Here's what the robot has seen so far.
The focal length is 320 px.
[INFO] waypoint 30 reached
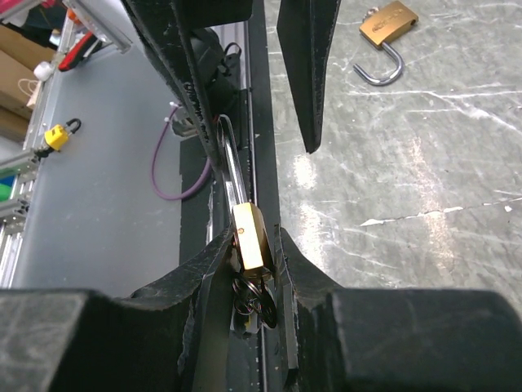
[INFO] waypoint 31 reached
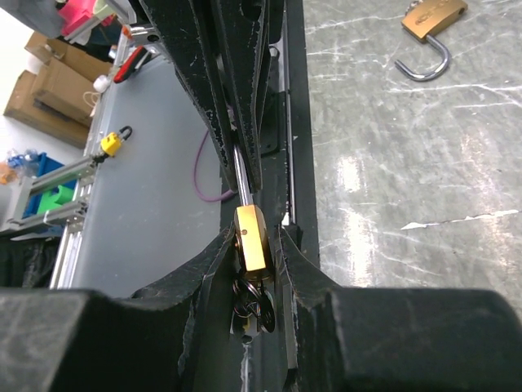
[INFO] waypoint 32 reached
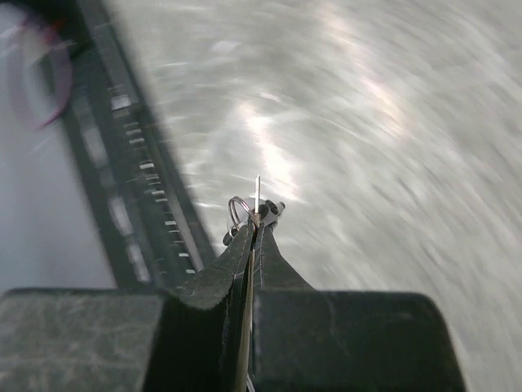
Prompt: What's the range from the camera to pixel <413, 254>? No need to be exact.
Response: roughly 28 cm

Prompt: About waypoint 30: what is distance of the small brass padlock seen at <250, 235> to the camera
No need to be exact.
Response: roughly 12 cm

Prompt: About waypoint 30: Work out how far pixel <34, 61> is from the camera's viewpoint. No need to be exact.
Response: roughly 200 cm

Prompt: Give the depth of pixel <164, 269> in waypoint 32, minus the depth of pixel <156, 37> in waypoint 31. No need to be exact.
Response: 21 cm

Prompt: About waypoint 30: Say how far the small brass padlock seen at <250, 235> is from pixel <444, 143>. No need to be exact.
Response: roughly 35 cm

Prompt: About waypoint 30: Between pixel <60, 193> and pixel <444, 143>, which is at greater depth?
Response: pixel <60, 193>

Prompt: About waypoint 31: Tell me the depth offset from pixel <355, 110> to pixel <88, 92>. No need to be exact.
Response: roughly 172 cm

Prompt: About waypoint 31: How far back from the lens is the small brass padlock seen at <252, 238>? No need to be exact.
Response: roughly 12 cm

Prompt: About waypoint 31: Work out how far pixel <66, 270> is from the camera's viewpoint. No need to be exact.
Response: roughly 68 cm

